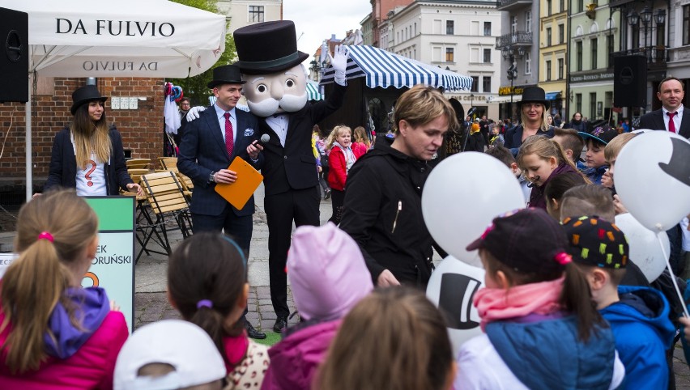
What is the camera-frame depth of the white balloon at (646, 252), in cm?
352.0
